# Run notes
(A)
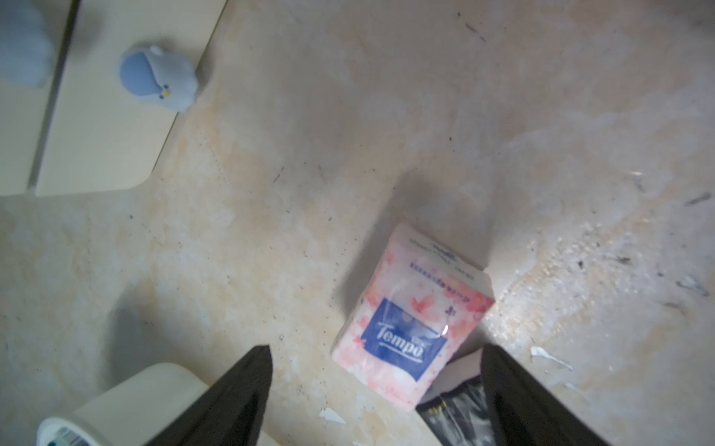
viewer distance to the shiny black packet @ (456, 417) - 0.12 m
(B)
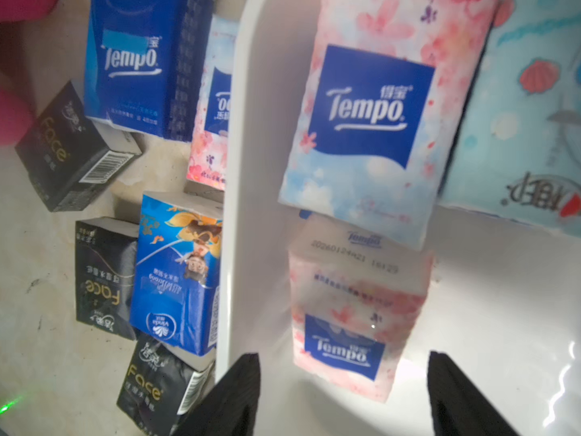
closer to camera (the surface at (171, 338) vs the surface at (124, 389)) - the surface at (171, 338)
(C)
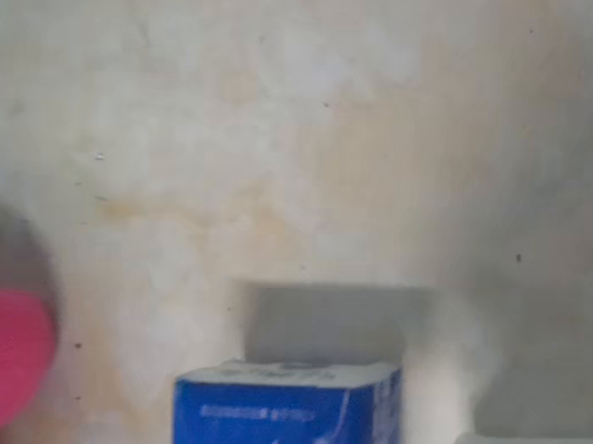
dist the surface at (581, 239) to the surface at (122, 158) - 0.14 m
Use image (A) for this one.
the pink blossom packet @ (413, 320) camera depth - 0.12 m
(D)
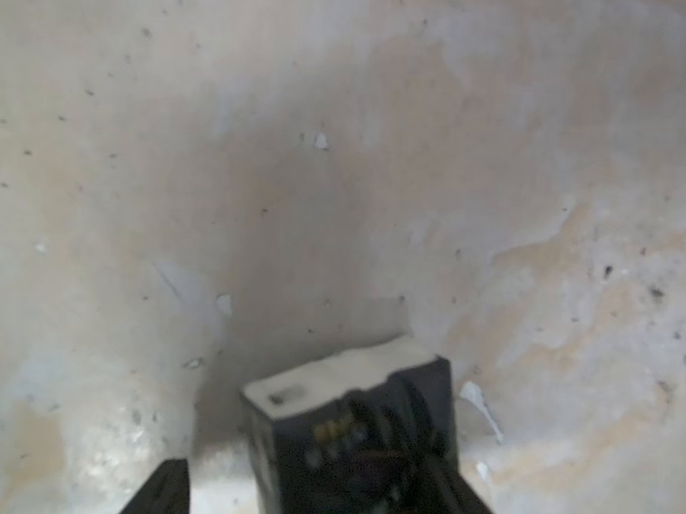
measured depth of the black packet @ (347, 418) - 0.08 m
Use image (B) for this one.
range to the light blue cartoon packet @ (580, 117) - 0.06 m
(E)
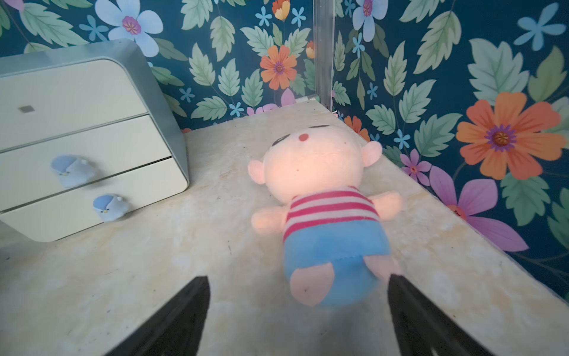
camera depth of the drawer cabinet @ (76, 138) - 0.18 m
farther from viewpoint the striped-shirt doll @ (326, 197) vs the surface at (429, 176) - the surface at (429, 176)
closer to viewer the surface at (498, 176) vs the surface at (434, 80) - the surface at (498, 176)
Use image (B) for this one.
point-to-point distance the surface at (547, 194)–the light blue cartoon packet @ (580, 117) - 0.02 m
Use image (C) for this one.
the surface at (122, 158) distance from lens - 0.20 m
